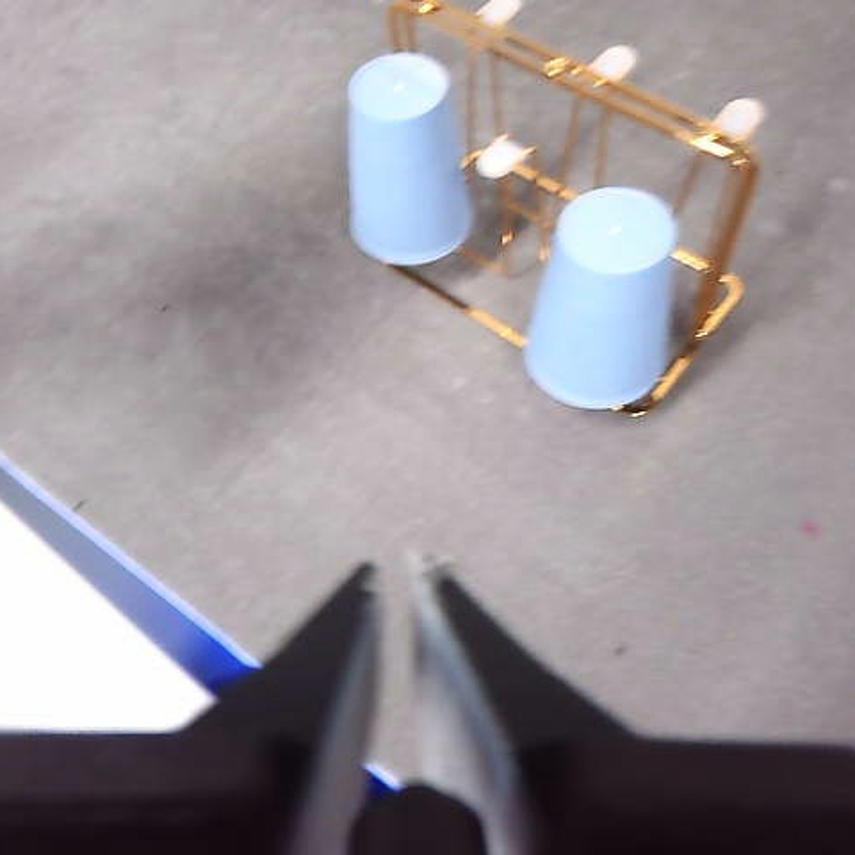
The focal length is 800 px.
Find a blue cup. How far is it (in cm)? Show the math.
Pixel: (412, 203)
Endpoints: (404, 52), (414, 264)
Apparent size = √((414 − 404)² + (264 − 52)²) = 212 px
Real size ≈ 12.4 cm
Distance = focal length × real size / apparent size = 800 × 12.4 / 212 = 46.8 cm
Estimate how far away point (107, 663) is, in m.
0.475
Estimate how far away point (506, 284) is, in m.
0.560
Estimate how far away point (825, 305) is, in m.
0.523
